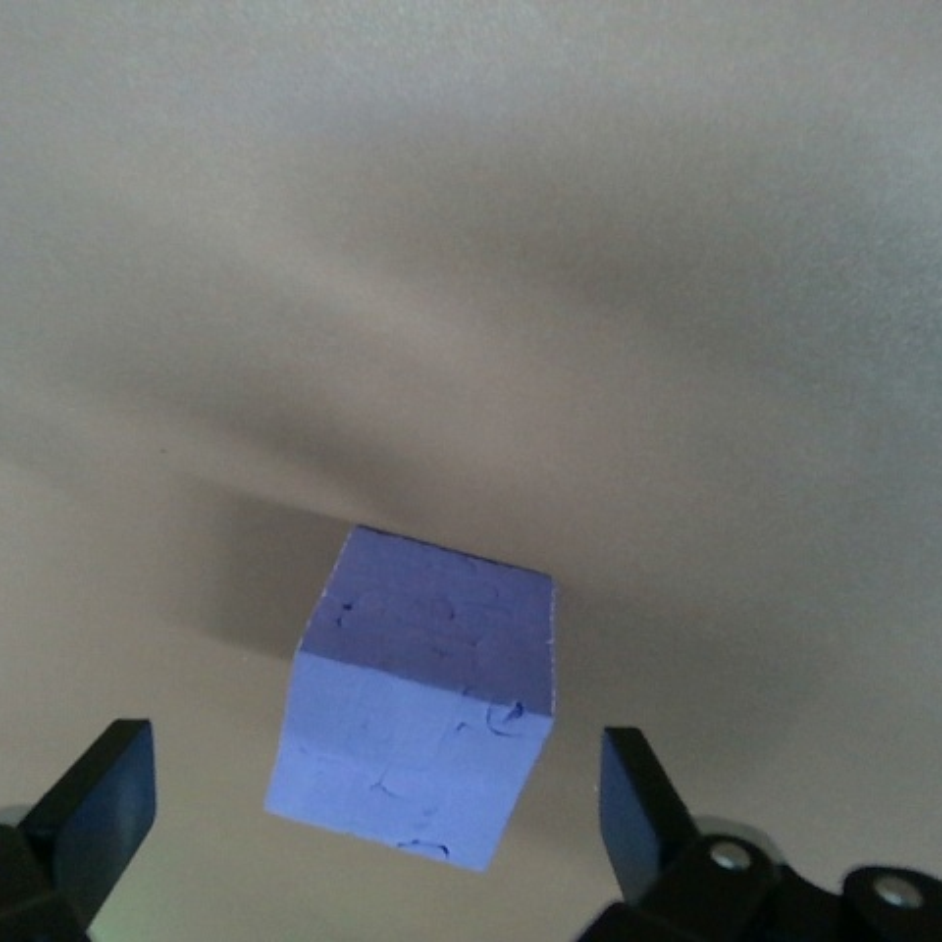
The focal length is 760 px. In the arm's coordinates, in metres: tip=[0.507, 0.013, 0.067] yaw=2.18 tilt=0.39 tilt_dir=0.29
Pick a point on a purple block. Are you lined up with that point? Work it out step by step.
Purple block: pixel (422, 685)
Going straight down, the gripper lands at: (391, 709)
Offset right in the picture ≈ 0.007 m
Offset up in the picture ≈ 0.007 m
Picture right, in the arm's axes = (cos(yaw), sin(yaw)) = (cos(2.18), sin(2.18)) = (-0.572, 0.820)
Picture up, in the arm's axes = (-sin(yaw), cos(yaw)) = (-0.820, -0.572)
Move = offset right × picture right + offset up × picture up = 0.007 × (-0.572, 0.820) + 0.007 × (-0.820, -0.572) = (-0.010, 0.002) m
Goal = tip + move = (0.507, 0.013) + (-0.010, 0.002) = (0.497, 0.015) m
Distance to move = √((-0.010)² + 0.002²) = 0.010 m
Lined up (within 0.02 m)? 0.010 < 0.02, so yes
